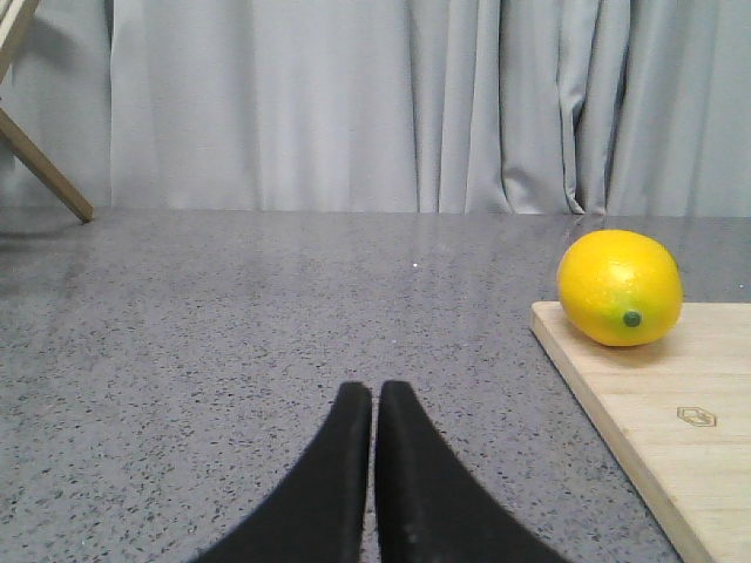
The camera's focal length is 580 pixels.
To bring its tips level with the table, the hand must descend 105 millimeters.
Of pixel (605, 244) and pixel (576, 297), pixel (576, 297) is lower.
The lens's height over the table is 173 millimeters.
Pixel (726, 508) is 19 millimeters above the table.
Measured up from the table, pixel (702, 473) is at 19 millimeters.
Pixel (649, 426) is 19 millimeters above the table.
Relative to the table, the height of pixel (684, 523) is 17 millimeters.
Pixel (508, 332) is 0 millimeters above the table.
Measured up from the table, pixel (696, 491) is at 19 millimeters.
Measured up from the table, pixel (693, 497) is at 19 millimeters.
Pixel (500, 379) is 0 millimeters above the table.
